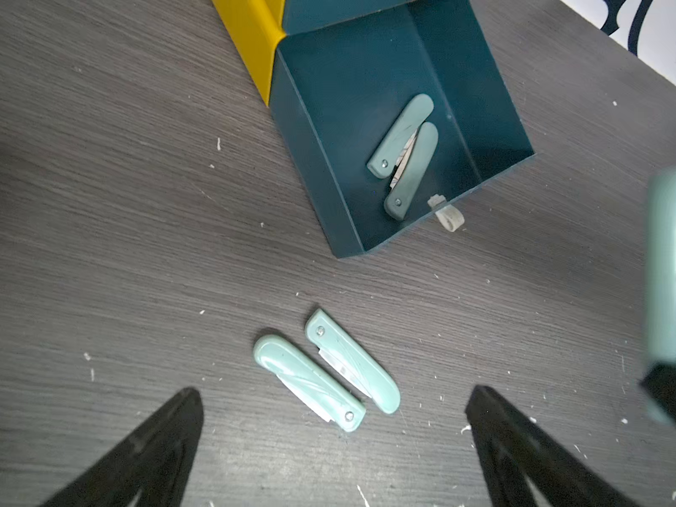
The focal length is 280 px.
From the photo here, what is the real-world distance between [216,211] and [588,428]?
0.418 m

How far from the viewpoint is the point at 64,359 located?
0.170 metres

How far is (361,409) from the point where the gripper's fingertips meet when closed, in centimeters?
14.0

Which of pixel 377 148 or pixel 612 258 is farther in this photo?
pixel 612 258

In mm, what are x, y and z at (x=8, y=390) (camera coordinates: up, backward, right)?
(-74, -160, -190)

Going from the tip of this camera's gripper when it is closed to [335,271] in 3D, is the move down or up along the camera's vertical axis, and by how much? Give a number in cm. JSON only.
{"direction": "up", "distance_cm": 3.4}

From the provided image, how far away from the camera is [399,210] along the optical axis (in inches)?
10.03

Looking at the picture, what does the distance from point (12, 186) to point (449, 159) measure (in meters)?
0.344

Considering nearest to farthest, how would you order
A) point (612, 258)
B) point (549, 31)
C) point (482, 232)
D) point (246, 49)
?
point (246, 49), point (482, 232), point (612, 258), point (549, 31)

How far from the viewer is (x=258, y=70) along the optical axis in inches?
8.06

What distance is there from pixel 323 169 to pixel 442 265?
15.3cm

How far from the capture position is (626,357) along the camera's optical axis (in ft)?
1.133

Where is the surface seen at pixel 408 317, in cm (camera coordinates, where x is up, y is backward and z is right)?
(-5.3, -25.5, 6.2)

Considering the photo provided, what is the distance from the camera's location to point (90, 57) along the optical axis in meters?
0.195

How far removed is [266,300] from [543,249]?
0.306 meters

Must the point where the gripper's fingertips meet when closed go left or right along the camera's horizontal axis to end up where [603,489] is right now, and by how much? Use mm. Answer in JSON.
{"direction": "right", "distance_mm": 55}

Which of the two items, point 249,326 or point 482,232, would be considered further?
point 482,232

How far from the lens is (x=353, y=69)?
0.261 meters

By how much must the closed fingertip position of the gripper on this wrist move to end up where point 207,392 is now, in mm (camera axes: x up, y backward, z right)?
(-42, -98, -87)

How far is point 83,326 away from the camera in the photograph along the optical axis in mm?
175

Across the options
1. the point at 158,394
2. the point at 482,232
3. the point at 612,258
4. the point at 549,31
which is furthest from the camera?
the point at 549,31

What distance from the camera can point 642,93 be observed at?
0.448 m

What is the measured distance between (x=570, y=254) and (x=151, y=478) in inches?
16.38

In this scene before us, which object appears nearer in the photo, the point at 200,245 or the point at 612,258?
the point at 200,245

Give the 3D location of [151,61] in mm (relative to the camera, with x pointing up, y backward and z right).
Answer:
(138, -208, -143)

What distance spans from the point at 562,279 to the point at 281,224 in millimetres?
319

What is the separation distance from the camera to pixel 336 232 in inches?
8.31
